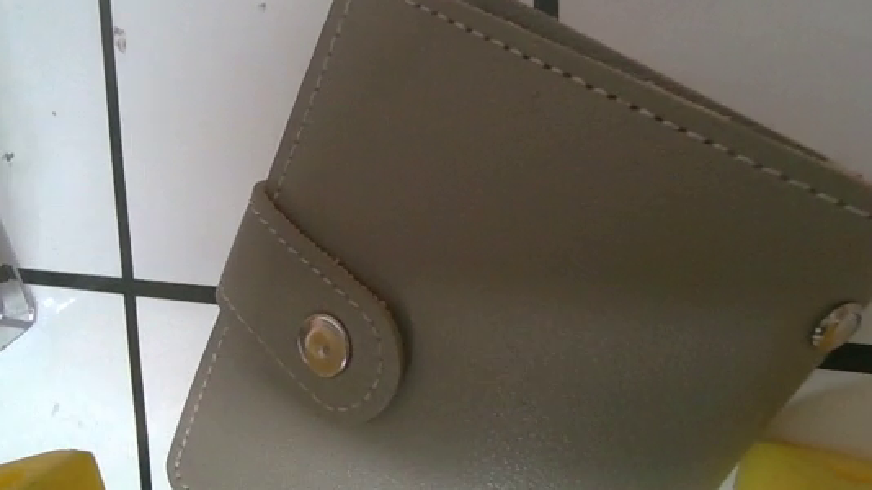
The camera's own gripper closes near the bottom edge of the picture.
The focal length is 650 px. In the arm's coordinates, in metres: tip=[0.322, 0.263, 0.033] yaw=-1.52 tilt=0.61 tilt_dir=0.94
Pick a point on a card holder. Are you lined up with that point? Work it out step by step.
Card holder: at (536, 334)
Where the gripper would land if lowered vertically: (429, 470)
Offset right in the picture ≈ 0.017 m
Offset up in the picture ≈ 0.022 m
Picture right, in the arm's axes = (cos(yaw), sin(yaw)) = (cos(-1.52), sin(-1.52)) = (0.051, -0.999)
Picture up, in the arm's axes = (-sin(yaw), cos(yaw)) = (0.999, 0.051)
Move = offset right * picture right + offset up * picture up = 0.017 * (0.051, -0.999) + 0.022 * (0.999, 0.051) = (0.023, -0.016) m
Target = tip + move = (0.322, 0.263) + (0.023, -0.016) = (0.345, 0.247) m
Distance to move = sqrt(0.023^2 + (-0.016)^2) = 0.028 m
Lined up (within 0.02 m)? 0.028 >= 0.02, so no
